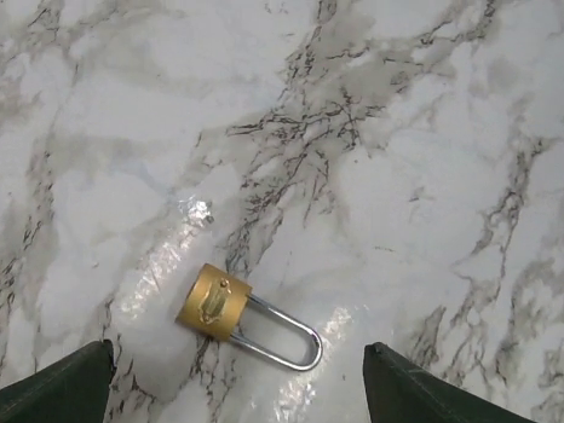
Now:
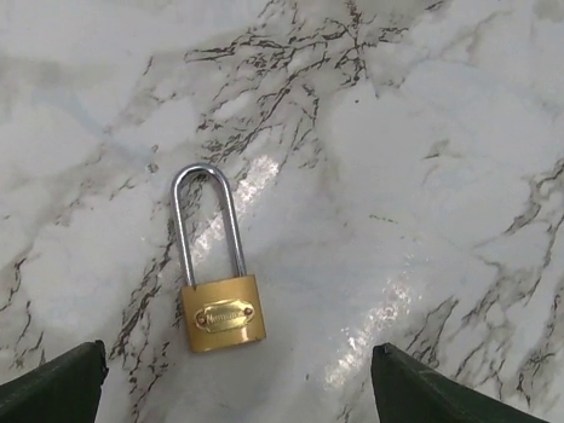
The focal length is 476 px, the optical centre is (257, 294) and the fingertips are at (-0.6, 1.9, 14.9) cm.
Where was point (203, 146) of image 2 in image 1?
[247, 200]
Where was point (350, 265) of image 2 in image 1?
[365, 286]
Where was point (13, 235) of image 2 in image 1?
[102, 280]
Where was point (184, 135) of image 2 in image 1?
[231, 193]
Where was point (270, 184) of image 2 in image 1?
[300, 227]
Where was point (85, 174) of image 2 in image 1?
[156, 227]
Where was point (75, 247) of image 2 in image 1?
[153, 287]
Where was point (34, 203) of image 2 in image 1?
[117, 253]
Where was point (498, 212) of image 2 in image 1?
[464, 238]
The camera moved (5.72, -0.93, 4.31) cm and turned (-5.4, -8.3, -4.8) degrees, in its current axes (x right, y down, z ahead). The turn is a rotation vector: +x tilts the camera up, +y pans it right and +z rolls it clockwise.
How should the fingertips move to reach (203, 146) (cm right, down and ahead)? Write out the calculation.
Match in image 1: (247, 200)
Lens distortion: small
Corrected for the turn = (247, 200) rotated by (5.4, 8.3, 4.8) degrees = (327, 154)
Parallax in x = 327 - 203 = 124 px
Pixels from centre = 327 - 257 = 70 px
Depth = (focal length * move right - pixels from centre * move ahead) / parallax = (476 * 5.72 - 70 * 4.31) / 124 = (2722.72 - 301.7) / 124 = 2421.02 / 124 = 19.5 cm
Right of the camera = (x - centre x) * depth / focal length = (203 - 257) * 19.5 / 476 = -2.2 cm
Down from the camera = (y - centre y) * depth / focal length = (146 - 294) * 19.5 / 476 = -6.1 cm
From the fingertips = (right, down, depth) - fingertips = (-2.2, -6.1, 19.5) - (-0.6, 1.9, 14.9) = (-1.6, -8.0, 4.6) cm
Between the fingers? no
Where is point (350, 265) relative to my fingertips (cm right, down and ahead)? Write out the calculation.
Match in image 1: (365, 286)
Lens distortion: small
Corrected for the turn = (365, 286) rotated by (5.4, 8.3, 4.8) degrees = (444, 252)
Parallax in x = 444 - 350 = 94 px
Pixels from centre = 444 - 257 = 187 px
Depth = (focal length * move right - pixels from centre * move ahead) / parallax = (476 * 5.72 - 187 * 4.31) / 94 = (2722.72 - 805.97) / 94 = 1916.75 / 94 = 20.4 cm
Right of the camera = (x - centre x) * depth / focal length = (350 - 257) * 20.4 / 476 = 4.0 cm
Down from the camera = (y - centre y) * depth / focal length = (265 - 294) * 20.4 / 476 = -1.2 cm
From the fingertips = (right, down, depth) - fingertips = (4.0, -1.2, 20.4) - (-0.6, 1.9, 14.9) = (4.6, -3.1, 5.5) cm
Between the fingers? no
